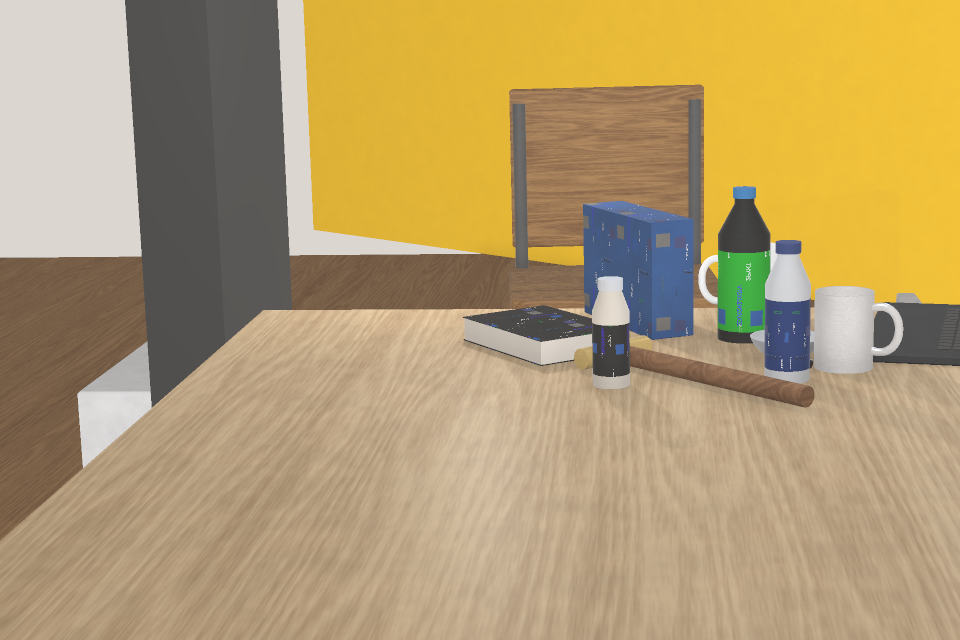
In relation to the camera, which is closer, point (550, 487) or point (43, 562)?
point (43, 562)

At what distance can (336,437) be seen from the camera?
1842 mm

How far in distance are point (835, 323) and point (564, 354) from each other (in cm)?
34.1

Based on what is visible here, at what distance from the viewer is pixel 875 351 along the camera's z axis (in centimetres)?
207.5

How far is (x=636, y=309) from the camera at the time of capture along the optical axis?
231.6cm

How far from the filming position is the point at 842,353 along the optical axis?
6.770 feet

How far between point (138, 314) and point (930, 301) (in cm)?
259.2

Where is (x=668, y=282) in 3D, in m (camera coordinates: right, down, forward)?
(0.251, -0.050, 2.274)

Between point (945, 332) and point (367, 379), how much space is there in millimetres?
756

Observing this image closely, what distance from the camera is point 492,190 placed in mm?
6694

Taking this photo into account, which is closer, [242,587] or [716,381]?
[242,587]

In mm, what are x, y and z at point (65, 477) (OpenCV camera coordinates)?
(-941, 358, 3875)

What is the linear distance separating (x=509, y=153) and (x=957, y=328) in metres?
4.426

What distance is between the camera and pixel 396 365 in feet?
7.125

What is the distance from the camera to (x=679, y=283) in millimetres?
2281

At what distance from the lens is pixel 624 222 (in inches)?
91.50

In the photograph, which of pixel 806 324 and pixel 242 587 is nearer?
pixel 242 587
